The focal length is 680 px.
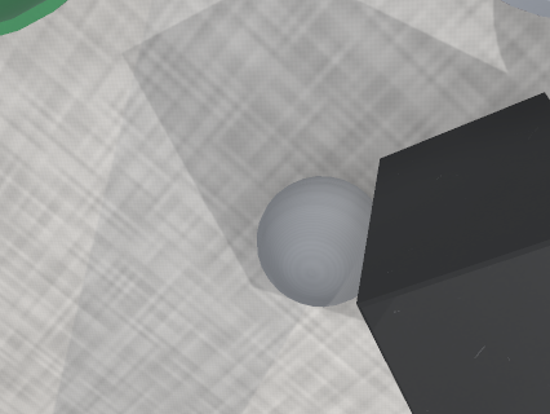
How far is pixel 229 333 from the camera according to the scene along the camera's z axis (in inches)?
9.96

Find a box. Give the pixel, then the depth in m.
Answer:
[531, 337], 0.130 m

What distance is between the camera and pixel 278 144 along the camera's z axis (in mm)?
220

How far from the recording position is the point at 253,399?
26.3cm

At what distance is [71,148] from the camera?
23.5 cm

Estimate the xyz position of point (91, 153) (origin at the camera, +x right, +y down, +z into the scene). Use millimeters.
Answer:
(-63, -18, 234)

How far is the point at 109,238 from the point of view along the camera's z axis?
0.247 metres

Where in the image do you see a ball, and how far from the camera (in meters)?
(315, 239), 0.189 meters

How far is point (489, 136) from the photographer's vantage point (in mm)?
185

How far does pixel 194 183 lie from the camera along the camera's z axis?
0.231 m

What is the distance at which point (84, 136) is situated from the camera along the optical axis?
9.14 inches

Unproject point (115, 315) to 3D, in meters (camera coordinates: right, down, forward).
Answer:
(-0.061, 0.041, 0.260)
